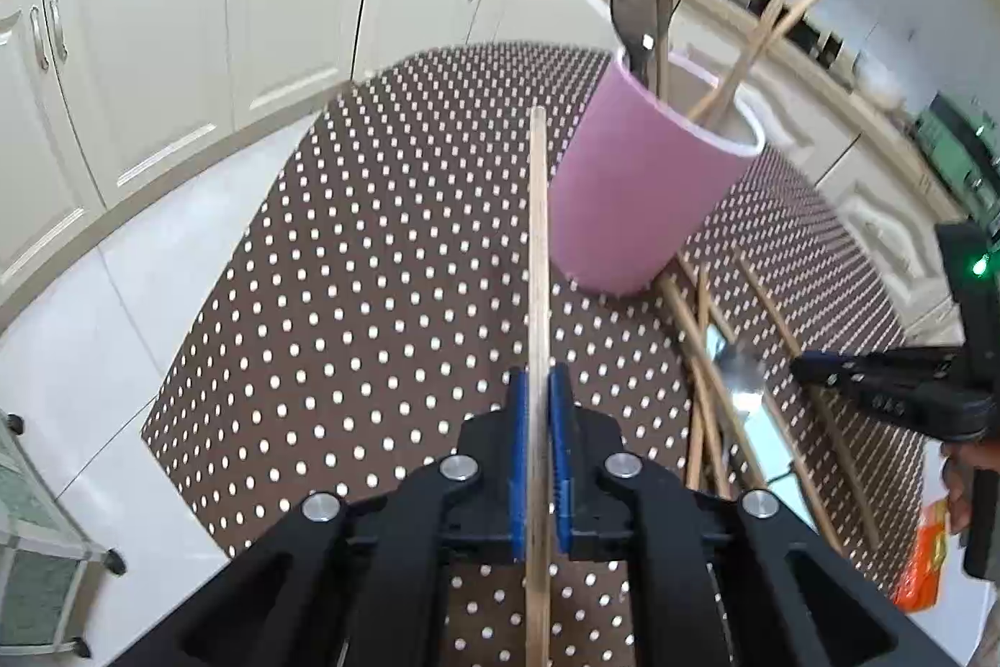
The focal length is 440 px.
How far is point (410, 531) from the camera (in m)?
0.062
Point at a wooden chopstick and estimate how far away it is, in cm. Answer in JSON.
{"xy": [819, 402], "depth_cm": 25.1}
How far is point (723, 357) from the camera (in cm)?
22.3
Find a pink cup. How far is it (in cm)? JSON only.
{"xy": [639, 177], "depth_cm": 18.5}
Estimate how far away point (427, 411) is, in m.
0.171
